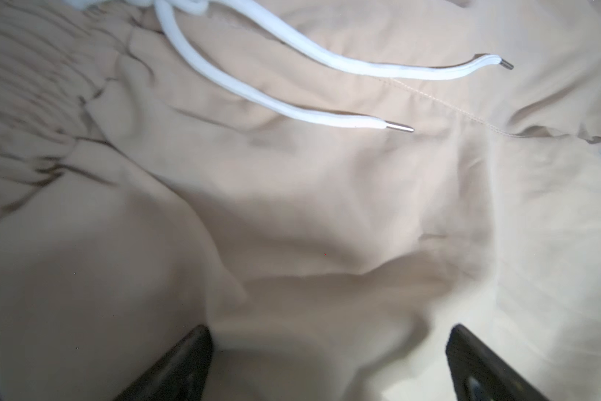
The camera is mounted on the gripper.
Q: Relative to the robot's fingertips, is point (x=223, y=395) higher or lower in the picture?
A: Point (x=223, y=395) is lower in the picture.
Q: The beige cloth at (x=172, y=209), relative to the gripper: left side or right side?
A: Pretty sure it's left.
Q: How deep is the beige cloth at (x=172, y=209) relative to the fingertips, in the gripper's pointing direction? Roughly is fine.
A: Roughly 3 cm ahead of the tips.
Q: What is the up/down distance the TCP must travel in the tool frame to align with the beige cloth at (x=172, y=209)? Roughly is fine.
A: You need 4 cm up.
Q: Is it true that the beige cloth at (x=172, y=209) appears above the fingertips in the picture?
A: Yes.
